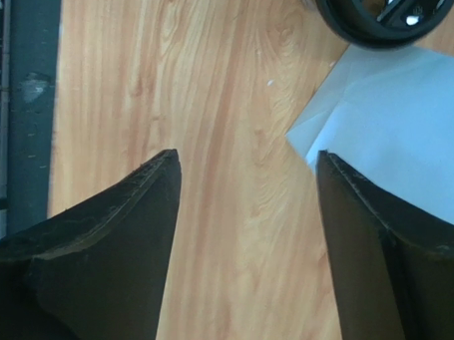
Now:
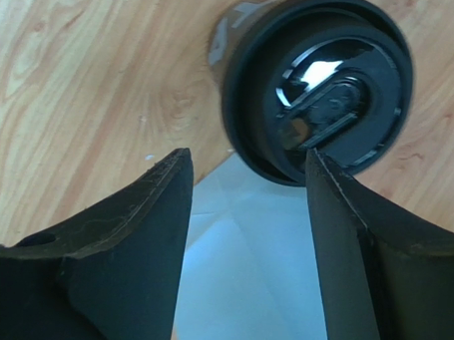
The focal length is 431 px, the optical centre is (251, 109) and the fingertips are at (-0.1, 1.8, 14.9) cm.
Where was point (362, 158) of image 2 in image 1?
[432, 10]
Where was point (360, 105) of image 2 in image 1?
out of view
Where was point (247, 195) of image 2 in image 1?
[354, 83]
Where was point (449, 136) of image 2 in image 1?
out of view
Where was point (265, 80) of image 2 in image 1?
out of view
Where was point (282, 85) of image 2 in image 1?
out of view
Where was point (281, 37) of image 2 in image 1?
out of view
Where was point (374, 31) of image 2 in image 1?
out of view
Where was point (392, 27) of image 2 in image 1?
out of view
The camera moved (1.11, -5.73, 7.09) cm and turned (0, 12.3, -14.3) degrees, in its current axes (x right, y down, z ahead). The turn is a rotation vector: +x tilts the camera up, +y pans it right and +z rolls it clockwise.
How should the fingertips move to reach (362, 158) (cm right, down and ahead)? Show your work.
Same point in image 1: (432, 10)
Lens distortion: small
Corrected for the turn = (432, 10) rotated by (0, -12.3, 14.3) degrees = (349, 50)
Shift in y = 50 - 158 = -108 px
Pixels from centre = 50 - 109 = -59 px
Depth = (focal length * move down - pixels from centre * move ahead) / shift = (431 * (-5.73) - (-59) * 7.09) / (-108) = (-2469.63 - (-418.31)) / (-108) = -2051.32 / (-108) = 19.0 cm
Right of the camera = (x - centre x) * depth / focal length = (362 - 251) * 19.0 / 431 = 4.9 cm
Down from the camera = (y - centre y) * depth / focal length = (158 - 109) * 19.0 / 431 = 2.2 cm
From the fingertips = (right, down, depth) - fingertips = (4.9, 2.2, 19.0) - (-0.1, 1.8, 14.9) = (5.0, 0.4, 4.1) cm
Would closing now pinch that exact spot? no
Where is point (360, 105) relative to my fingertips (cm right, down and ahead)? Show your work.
Same point in image 1: out of view, so can't triangulate
Depth by eye: about 18.3 cm
Right of the camera = (x - centre x) * depth / focal length = (360 - 251) * 18.3 / 431 = 4.6 cm
Down from the camera = (y - centre y) * depth / focal length = (105 - 109) * 18.3 / 431 = -0.2 cm
From the fingertips = (right, down, depth) - fingertips = (4.6, -0.2, 18.3) - (-0.1, 1.8, 14.9) = (4.7, -2.0, 3.4) cm
Would closing now pinch that exact spot? no
